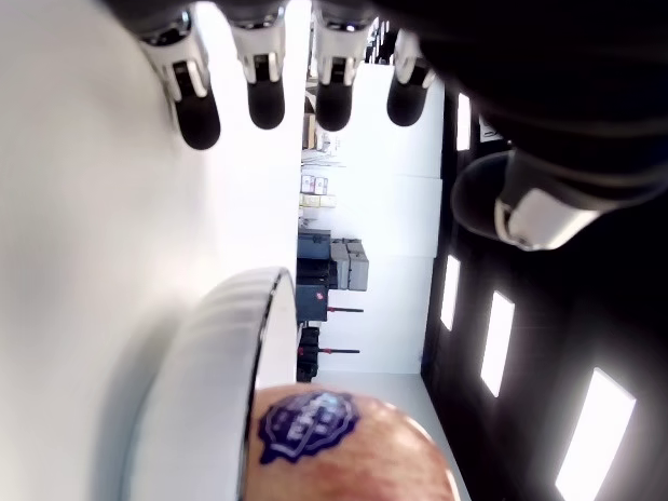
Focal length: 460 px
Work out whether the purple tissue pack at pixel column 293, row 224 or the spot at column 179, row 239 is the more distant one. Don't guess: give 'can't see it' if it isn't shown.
can't see it
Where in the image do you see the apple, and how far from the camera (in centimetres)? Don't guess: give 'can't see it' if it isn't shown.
column 349, row 451, 7.2 centimeters
